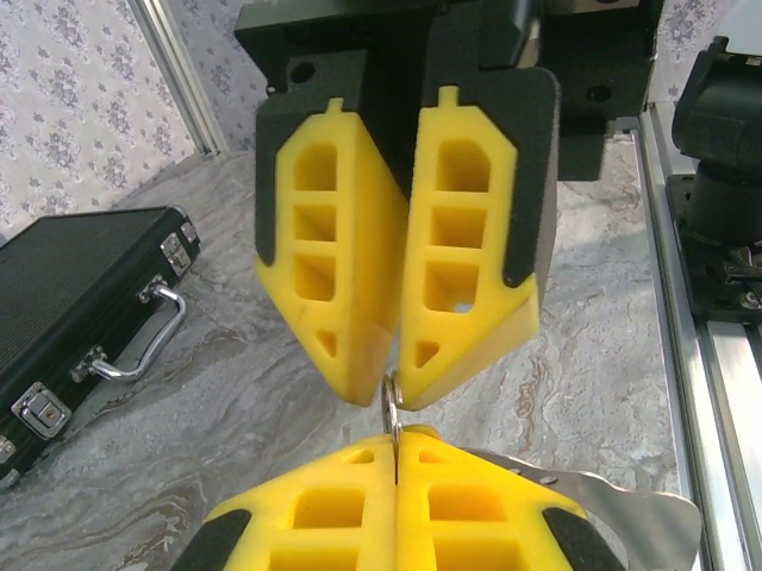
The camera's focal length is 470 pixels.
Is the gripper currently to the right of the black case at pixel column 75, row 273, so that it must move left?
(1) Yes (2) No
(1)
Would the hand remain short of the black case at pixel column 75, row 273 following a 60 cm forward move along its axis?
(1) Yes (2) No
(2)
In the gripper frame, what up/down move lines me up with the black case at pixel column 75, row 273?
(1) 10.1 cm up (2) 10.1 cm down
(2)
